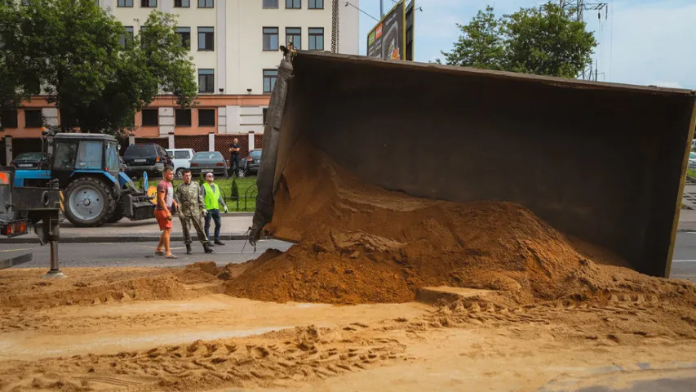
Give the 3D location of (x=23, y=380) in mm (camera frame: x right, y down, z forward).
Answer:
(-2103, 1197, 4133)

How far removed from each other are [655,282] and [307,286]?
3450mm

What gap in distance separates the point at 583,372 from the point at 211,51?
39811mm

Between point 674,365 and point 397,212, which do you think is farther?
point 397,212

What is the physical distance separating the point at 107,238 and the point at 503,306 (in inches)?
471

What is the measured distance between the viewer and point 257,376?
4.20 m

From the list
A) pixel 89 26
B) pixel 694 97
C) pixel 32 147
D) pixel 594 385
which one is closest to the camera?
pixel 594 385

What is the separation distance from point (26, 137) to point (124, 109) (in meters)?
12.8

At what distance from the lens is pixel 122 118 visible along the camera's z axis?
32594 millimetres

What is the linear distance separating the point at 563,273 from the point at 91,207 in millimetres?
13961

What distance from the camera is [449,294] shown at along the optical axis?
246 inches

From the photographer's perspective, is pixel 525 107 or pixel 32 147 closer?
pixel 525 107

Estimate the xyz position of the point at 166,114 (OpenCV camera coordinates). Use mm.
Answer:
(-11697, -5219, 41031)

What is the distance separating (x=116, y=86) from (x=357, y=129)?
25701 mm

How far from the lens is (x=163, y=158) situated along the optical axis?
100 feet

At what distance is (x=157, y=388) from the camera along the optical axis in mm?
4020

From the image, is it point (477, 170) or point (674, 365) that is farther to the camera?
point (477, 170)

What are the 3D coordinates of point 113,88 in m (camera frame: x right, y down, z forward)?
(-11.33, -5.17, 30.78)

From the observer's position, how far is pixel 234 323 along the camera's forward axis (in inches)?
223

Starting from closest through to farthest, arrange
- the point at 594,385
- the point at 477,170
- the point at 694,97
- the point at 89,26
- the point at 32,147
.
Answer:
the point at 594,385 → the point at 694,97 → the point at 477,170 → the point at 89,26 → the point at 32,147

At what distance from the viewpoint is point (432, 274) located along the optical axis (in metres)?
6.76

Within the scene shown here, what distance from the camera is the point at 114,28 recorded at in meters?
30.6

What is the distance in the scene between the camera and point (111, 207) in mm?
16938
